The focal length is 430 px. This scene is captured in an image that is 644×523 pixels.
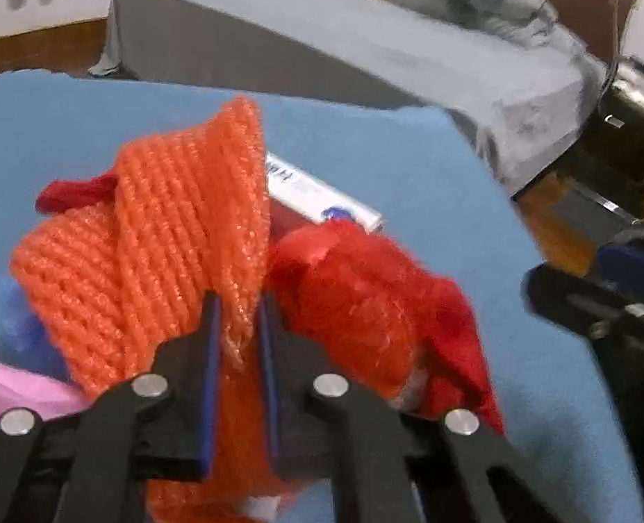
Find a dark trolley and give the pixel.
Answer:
[639,121]

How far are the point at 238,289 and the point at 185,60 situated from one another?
1417mm

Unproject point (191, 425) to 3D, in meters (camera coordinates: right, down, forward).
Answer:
(-0.023, 0.031, 0.073)

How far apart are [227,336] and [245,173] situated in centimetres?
5.1

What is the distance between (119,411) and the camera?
68mm

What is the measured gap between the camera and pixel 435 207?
34.1 centimetres

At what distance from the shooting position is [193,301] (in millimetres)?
121

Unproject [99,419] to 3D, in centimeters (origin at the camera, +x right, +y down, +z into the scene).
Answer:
(-3.8, 3.0, 6.5)

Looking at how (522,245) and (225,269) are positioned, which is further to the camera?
(522,245)

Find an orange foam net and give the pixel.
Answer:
(160, 260)

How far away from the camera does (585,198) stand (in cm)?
156.5

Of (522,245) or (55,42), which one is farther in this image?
(55,42)

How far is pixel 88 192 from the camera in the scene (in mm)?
137

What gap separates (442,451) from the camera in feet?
0.235

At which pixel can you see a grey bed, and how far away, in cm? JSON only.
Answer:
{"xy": [340, 38], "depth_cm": 91.4}

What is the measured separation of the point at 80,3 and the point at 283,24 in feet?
5.211

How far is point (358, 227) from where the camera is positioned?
14.9cm

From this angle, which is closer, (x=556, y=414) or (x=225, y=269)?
(x=225, y=269)

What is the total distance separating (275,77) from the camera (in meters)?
1.011

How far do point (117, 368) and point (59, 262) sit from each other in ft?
0.131

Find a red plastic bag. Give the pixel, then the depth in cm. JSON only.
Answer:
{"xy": [368, 302], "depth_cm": 11.9}
